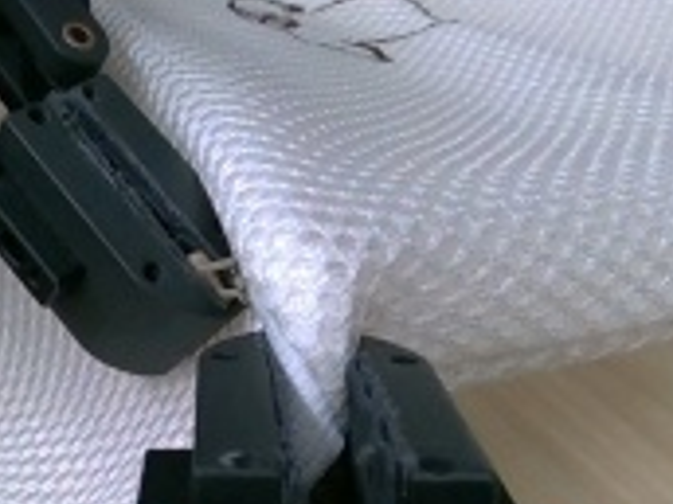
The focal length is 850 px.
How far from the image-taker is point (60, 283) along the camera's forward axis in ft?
0.384

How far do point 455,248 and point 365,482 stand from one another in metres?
0.045

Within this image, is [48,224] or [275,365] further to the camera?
[48,224]

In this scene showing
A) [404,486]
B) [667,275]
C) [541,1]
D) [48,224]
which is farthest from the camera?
[541,1]

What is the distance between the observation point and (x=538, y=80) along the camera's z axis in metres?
0.221

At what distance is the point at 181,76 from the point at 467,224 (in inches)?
2.26

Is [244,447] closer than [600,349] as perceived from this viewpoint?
Yes

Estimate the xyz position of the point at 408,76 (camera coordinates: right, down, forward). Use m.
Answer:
(0.017, -0.043, 0.224)

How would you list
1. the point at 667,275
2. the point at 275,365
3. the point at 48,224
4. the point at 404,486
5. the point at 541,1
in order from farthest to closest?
the point at 541,1 > the point at 667,275 > the point at 48,224 > the point at 275,365 > the point at 404,486

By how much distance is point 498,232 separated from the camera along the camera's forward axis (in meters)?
0.125

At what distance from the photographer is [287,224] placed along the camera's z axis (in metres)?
0.101

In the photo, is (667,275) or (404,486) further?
(667,275)

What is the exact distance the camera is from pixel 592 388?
18.7 cm

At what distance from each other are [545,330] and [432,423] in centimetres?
5.9

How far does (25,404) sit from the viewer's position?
0.550 ft

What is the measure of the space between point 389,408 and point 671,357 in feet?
0.412

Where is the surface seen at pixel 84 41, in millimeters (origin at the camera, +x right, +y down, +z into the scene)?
(-39, -33, 132)

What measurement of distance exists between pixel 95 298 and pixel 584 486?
106 mm

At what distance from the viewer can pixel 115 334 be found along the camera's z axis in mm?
122

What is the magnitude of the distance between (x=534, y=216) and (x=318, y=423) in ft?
0.187

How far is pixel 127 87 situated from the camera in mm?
156

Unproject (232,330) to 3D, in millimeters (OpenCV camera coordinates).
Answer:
(-15, 11, 119)

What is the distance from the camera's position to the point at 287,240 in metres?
0.099
